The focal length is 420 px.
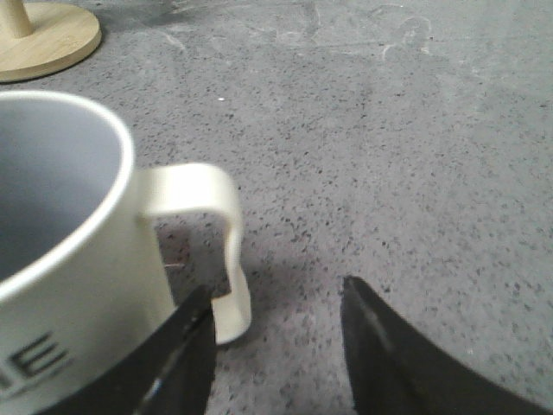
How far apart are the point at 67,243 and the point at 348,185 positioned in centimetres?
17.6

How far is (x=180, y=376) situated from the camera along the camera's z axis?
0.250ft

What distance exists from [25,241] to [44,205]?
2.0 centimetres

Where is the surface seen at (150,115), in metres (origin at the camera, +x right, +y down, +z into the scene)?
(-0.084, -0.056, 0.292)

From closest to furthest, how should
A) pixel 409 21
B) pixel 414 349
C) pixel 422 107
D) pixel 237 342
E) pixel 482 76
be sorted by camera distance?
pixel 414 349 < pixel 237 342 < pixel 422 107 < pixel 482 76 < pixel 409 21

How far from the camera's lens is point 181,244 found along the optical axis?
0.689 ft

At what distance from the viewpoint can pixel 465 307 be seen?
0.604 ft

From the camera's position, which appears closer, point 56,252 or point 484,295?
point 56,252

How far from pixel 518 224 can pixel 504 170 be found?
42mm

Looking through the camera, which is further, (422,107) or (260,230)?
(422,107)

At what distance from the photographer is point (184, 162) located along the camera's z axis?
25.6 cm

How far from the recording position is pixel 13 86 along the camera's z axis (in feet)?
1.05

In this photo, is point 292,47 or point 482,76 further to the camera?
point 292,47

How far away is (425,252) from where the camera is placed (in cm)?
20.6

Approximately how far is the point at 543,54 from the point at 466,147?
162 millimetres

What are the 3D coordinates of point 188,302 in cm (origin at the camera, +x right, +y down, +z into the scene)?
(-2.0, 2.5, 10.0)

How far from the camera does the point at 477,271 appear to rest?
0.20 meters

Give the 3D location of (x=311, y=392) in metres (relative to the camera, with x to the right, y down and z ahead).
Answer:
(0.014, 0.072, 0.159)

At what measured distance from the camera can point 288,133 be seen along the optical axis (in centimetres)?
27.6

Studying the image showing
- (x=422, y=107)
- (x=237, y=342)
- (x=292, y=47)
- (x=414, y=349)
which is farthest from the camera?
(x=292, y=47)

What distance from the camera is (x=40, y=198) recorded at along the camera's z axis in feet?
0.49

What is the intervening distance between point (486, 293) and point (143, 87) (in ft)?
0.86

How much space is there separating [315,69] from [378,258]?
0.19m
